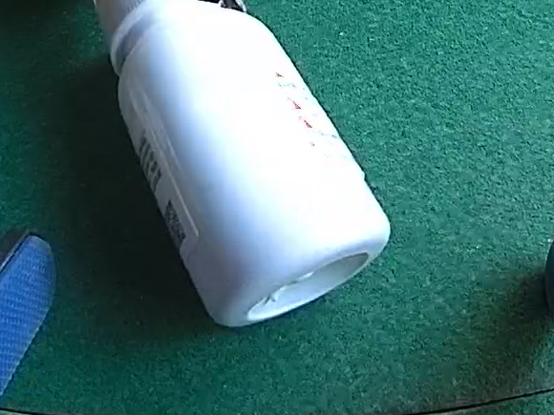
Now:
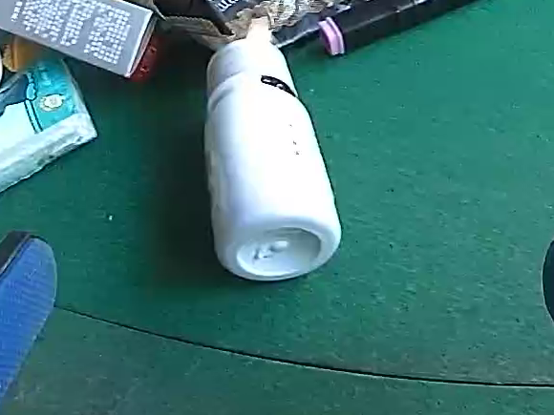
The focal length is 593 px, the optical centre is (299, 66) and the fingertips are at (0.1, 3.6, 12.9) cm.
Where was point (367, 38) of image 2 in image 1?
out of view
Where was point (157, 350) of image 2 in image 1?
out of view
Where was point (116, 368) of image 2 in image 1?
out of view
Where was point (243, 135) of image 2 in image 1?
[196, 95]
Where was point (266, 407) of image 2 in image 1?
out of view
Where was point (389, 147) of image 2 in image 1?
[383, 71]
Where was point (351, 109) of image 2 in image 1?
[310, 17]
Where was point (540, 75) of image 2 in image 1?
out of view
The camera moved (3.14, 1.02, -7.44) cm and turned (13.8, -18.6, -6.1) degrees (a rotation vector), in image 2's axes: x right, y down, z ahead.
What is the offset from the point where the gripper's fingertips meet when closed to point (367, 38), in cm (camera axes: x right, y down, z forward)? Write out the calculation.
Same point in image 1: out of view, so can't triangulate
Depth by eye ≈ 23.4 cm
Right of the camera = (x − centre x) × depth / focal length = (367 − 299) × 23.4 / 593 = 2.7 cm
Down from the camera = (y − centre y) × depth / focal length = (38 − 66) × 23.4 / 593 = -1.1 cm
From the fingertips = (right, down, depth) − fingertips = (2.7, -1.1, 23.4) − (0.1, 3.6, 12.9) = (2.6, -4.7, 10.5) cm
Is that point where the fingertips would close? no
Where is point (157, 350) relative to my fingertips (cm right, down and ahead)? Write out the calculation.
Same point in image 1: out of view, so can't triangulate
Depth by eye ≈ 15.8 cm
Right of the camera ≈ -4.2 cm
Down from the camera ≈ 8.5 cm
From the fingertips = (right, down, depth) − fingertips = (-4.2, 8.5, 15.8) − (0.1, 3.6, 12.9) = (-4.3, 4.9, 2.9) cm
Is that point where the fingertips would close? no
